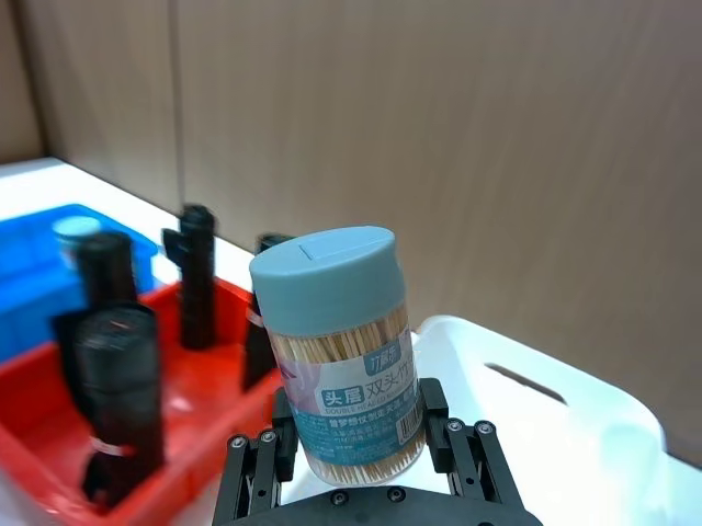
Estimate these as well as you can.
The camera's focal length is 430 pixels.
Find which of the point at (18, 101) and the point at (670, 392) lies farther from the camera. That would be the point at (18, 101).
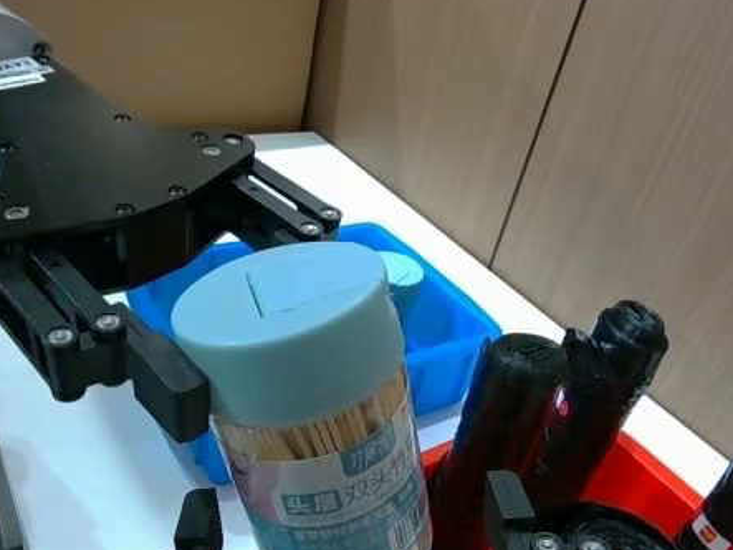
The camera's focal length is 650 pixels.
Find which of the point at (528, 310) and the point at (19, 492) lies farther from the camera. That would be the point at (528, 310).
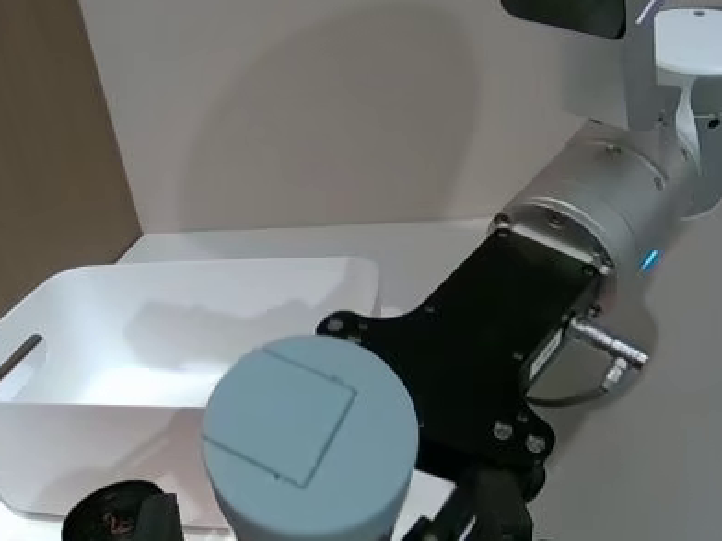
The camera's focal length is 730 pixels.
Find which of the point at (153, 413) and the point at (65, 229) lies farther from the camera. That would be the point at (65, 229).
